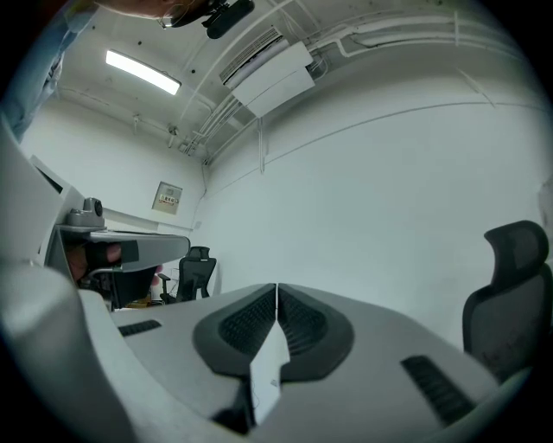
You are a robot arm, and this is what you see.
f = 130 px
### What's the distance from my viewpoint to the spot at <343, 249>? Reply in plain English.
Approximately 55.8 cm.

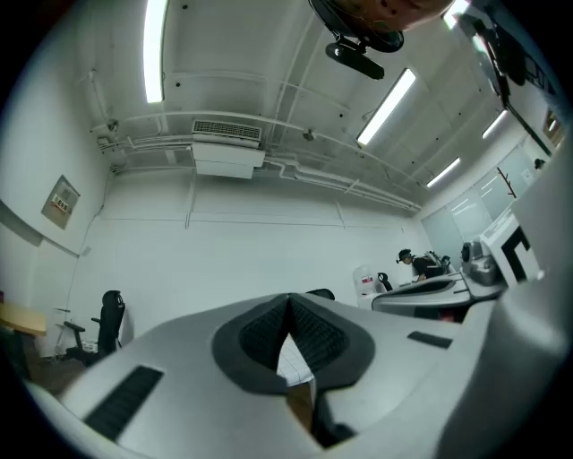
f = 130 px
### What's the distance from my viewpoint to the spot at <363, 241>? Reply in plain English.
Approximately 213.2 cm.

